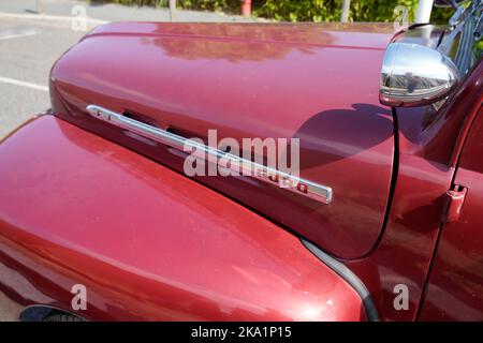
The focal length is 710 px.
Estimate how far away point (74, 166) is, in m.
1.975
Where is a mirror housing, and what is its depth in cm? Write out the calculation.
Position in the image: (415, 75)
Endpoints: (381, 78), (458, 73)
Size in pixels = √((458 − 381)² + (78 − 73)²) = 77 px
Physical size ≈ 16.8 cm
Depth = focal length × physical size ÷ size in pixels = 710 × 16.8 ÷ 77 = 154.9 cm
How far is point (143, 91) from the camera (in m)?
2.021
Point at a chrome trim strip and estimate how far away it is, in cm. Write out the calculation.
Position in the image: (215, 152)
Endpoints: (86, 107), (331, 197)
Size in pixels = √((331 − 86)² + (197 − 107)²) = 261 px
Physical size ≈ 70.8 cm
Depth = focal length × physical size ÷ size in pixels = 710 × 70.8 ÷ 261 = 192.6 cm
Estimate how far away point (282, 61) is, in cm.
196.9
